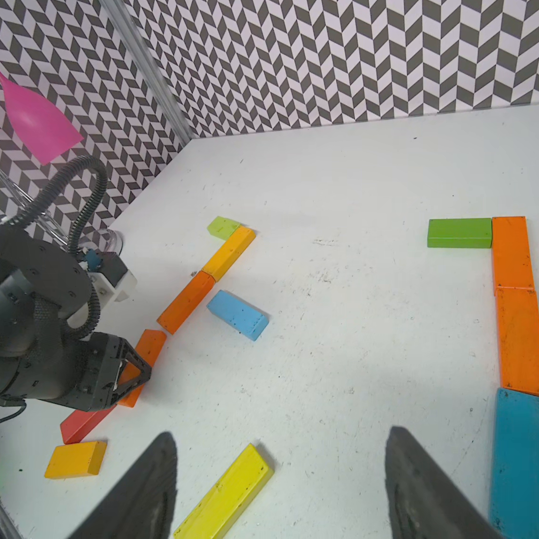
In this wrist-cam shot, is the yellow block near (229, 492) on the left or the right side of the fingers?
left

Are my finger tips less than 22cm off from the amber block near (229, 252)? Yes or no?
no

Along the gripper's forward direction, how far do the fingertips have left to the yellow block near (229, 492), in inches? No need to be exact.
4in

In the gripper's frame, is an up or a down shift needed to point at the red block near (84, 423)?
down

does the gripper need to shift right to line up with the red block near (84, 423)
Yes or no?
no

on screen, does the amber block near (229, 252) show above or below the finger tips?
above

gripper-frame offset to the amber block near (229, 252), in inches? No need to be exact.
2in to the left, 4in down, 14in forward

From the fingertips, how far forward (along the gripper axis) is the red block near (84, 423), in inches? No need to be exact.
7in

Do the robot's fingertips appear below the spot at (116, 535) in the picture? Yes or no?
no

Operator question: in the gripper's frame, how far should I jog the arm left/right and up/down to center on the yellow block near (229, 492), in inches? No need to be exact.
1in to the left, 7in down

